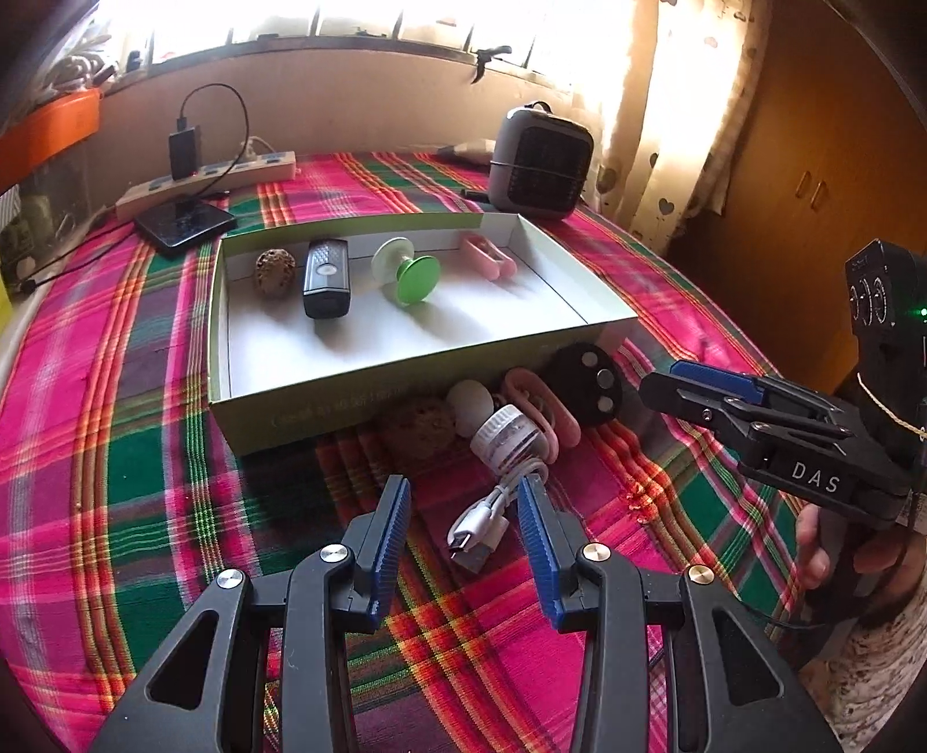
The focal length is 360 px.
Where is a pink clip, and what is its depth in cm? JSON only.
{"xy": [487, 261], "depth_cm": 25.2}
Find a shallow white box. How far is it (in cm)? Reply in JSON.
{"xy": [400, 380], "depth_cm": 14.4}
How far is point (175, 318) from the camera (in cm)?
17.2
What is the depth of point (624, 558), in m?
0.07
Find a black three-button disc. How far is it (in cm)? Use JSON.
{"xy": [588, 383], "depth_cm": 18.5}
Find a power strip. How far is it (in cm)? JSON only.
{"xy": [215, 180], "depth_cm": 29.4}
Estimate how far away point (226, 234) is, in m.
0.24
